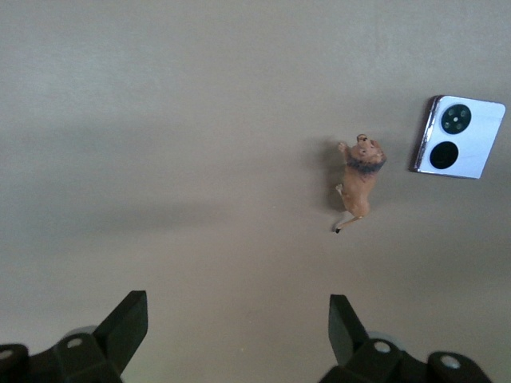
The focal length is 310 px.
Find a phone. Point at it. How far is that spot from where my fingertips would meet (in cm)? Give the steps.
Where the fingertips would meet: at (238, 311), depth ≈ 16.4 cm
Phone: at (461, 125), depth ≈ 32.7 cm
Ahead = object depth − fingertip depth = 32.7 − 16.4 = 16.3 cm
Right of the fingertips ≈ 22.7 cm
Down from the fingertips ≈ -13.6 cm
Distance = √(ahead² + right² + down²) = √(16.3² + 22.7² + (-13.6)²) = 31.1 cm
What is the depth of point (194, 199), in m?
0.376
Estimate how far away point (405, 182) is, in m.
0.365
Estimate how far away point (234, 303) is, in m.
0.426
